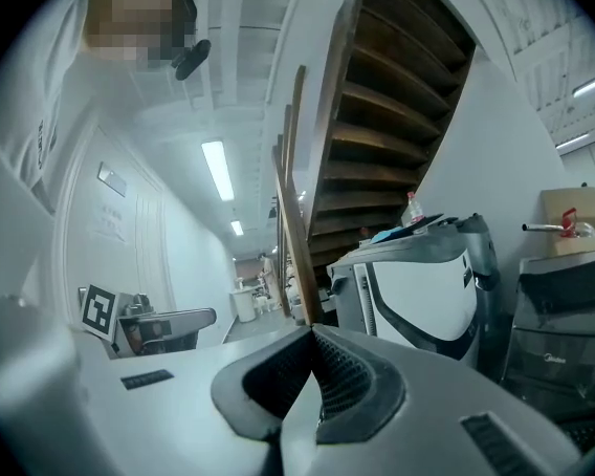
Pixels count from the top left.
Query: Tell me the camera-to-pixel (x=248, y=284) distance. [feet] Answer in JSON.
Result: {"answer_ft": 13.2}
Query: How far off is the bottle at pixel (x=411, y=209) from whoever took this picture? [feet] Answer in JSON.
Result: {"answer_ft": 2.4}
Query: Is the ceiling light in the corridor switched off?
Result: No, it is lit.
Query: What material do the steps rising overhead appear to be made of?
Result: Dark brown wood.
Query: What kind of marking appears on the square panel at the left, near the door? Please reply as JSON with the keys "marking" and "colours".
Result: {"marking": "square fiducial-style marker", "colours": ["black", "white"]}
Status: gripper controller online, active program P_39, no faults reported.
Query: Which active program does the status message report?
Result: The status message reports that the active program is P_39.
